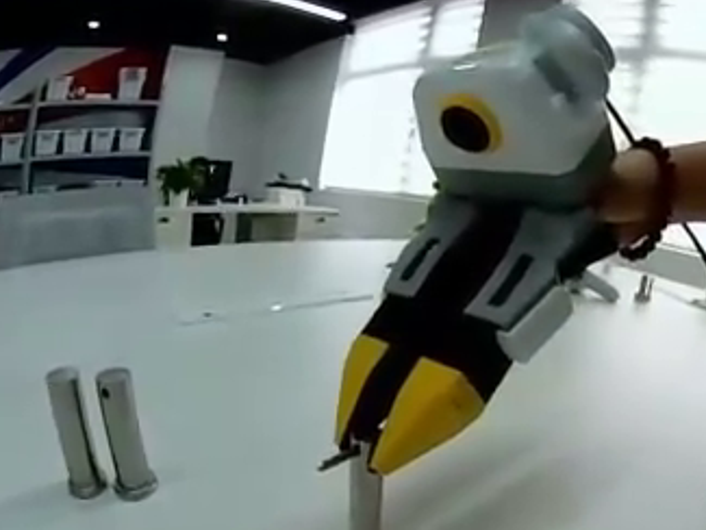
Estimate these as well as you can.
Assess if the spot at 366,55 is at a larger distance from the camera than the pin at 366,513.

yes

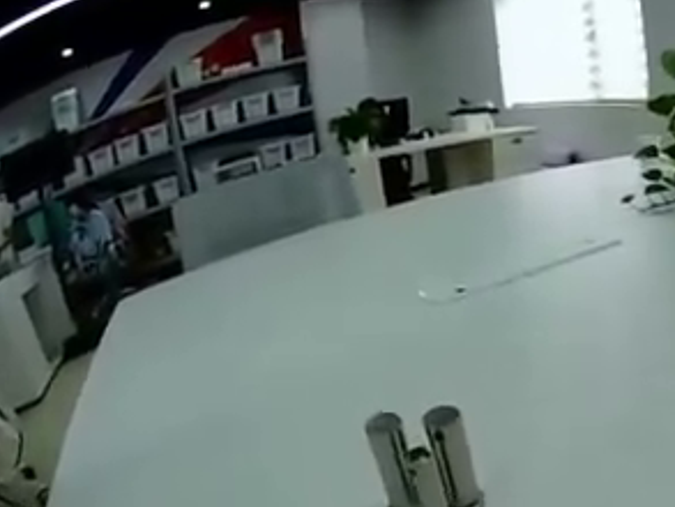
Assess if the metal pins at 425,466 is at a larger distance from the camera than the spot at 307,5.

no

